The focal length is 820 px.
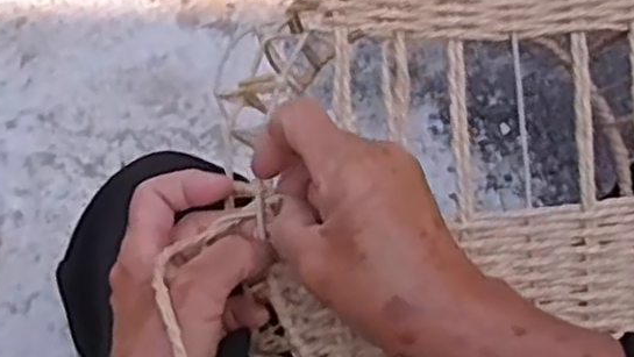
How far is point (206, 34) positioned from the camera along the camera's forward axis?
1206 mm

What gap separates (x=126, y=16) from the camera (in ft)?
4.001

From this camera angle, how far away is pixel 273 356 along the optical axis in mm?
456

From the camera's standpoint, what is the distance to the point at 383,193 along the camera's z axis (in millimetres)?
345

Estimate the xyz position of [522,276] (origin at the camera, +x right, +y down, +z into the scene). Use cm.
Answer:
(10.6, 5.0, 43.2)

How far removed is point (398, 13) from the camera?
1.397 ft

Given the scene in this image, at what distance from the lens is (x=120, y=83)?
3.776 ft

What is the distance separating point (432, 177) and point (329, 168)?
790 mm

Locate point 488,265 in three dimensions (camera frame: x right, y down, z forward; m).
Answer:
(0.088, 0.044, 0.429)

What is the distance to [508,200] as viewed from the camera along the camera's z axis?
44.16 inches

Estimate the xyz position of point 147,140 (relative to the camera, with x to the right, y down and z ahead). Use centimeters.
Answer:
(-22.7, -5.3, 109.9)

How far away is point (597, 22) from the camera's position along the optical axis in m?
0.446

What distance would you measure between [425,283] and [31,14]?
1021mm

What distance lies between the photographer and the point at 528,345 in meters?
0.338
